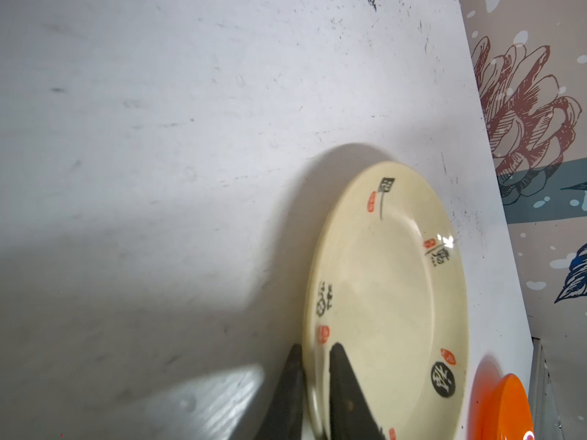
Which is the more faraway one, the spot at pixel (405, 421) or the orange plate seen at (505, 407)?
The orange plate seen at (505, 407)

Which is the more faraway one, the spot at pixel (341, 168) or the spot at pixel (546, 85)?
The spot at pixel (546, 85)

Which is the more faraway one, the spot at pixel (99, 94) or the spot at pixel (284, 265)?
The spot at pixel (284, 265)

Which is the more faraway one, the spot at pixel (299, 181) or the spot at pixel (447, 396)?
The spot at pixel (447, 396)

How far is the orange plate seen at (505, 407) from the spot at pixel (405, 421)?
About 6.1 in

